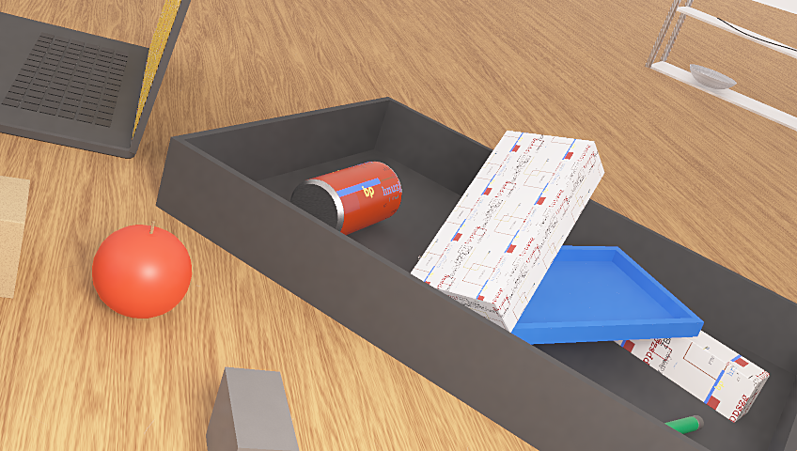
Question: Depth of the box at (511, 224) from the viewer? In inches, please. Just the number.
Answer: 31.0

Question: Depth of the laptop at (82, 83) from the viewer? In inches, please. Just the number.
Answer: 42.1

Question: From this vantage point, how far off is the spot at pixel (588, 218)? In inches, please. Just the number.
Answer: 42.3

